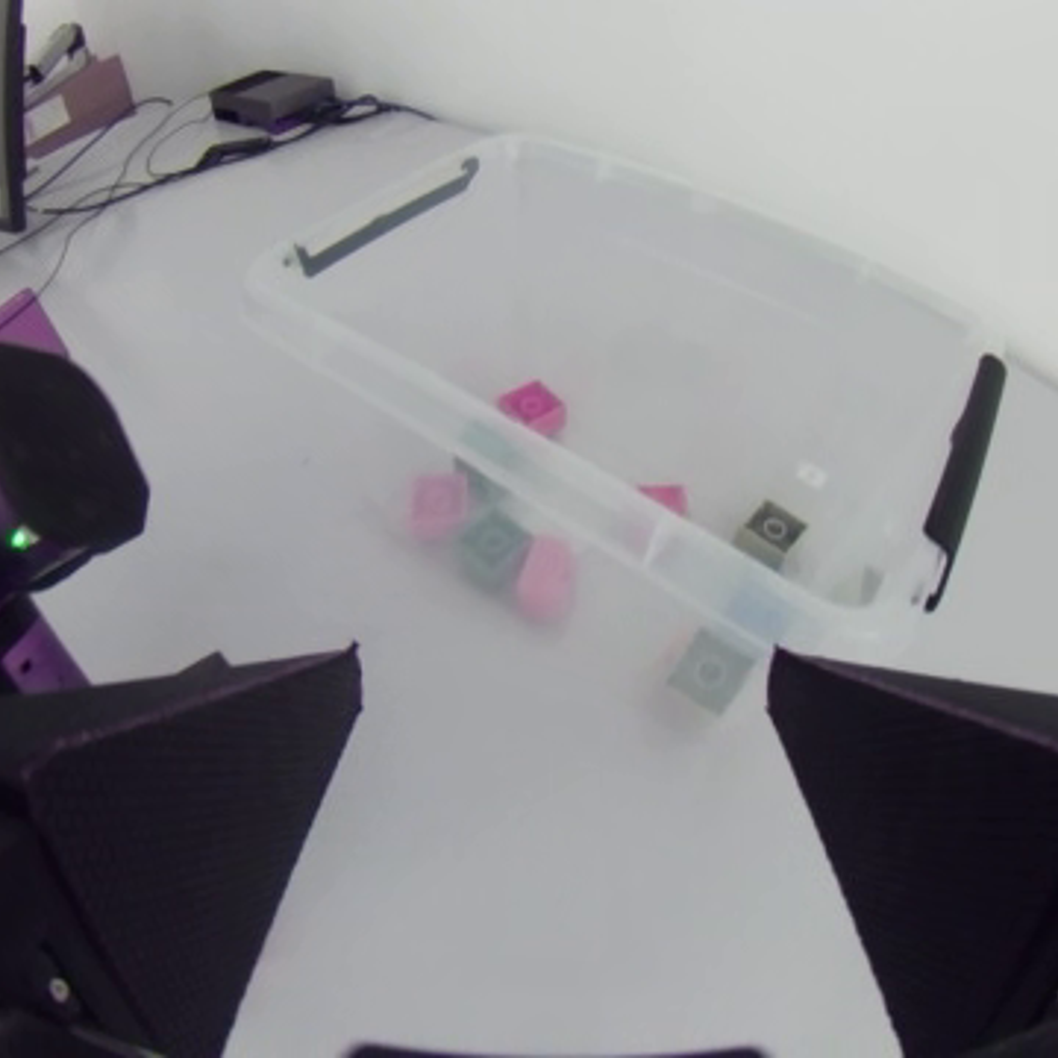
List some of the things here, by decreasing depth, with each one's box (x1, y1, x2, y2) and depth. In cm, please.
- clear plastic storage box: [247, 135, 999, 655]; 44.5 cm
- pink toy block: [497, 379, 567, 438]; 41.3 cm
- pink toy block: [409, 473, 470, 541]; 38.2 cm
- pink toy block: [514, 535, 573, 623]; 32.8 cm

